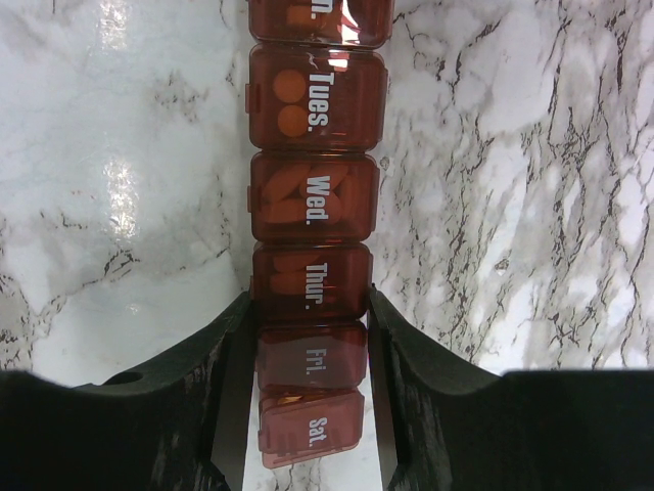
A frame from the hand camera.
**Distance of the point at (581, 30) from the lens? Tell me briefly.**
In this image, the depth of the point at (581, 30) is roughly 145 mm.

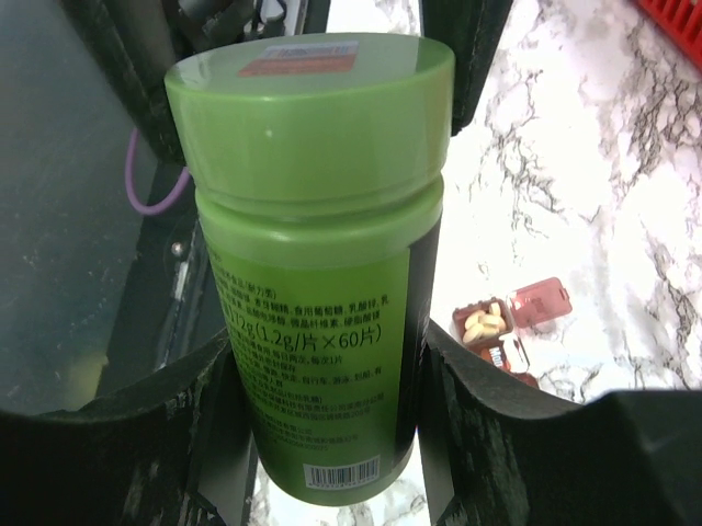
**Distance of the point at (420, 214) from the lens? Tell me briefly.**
In this image, the depth of the point at (420, 214) is roughly 73 mm.

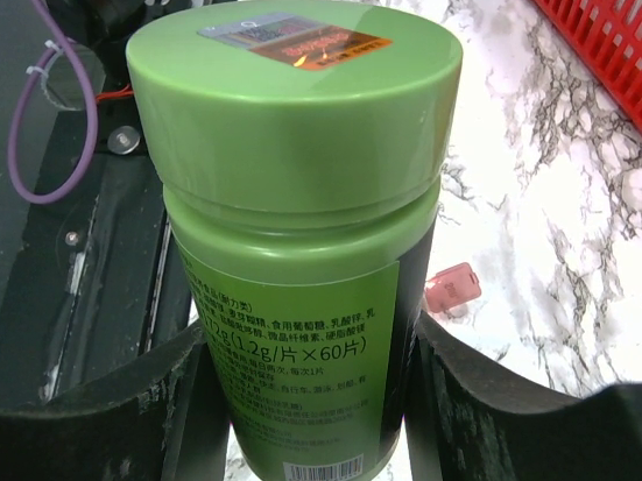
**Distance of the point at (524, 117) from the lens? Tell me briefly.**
In this image, the depth of the point at (524, 117) is roughly 408 mm.

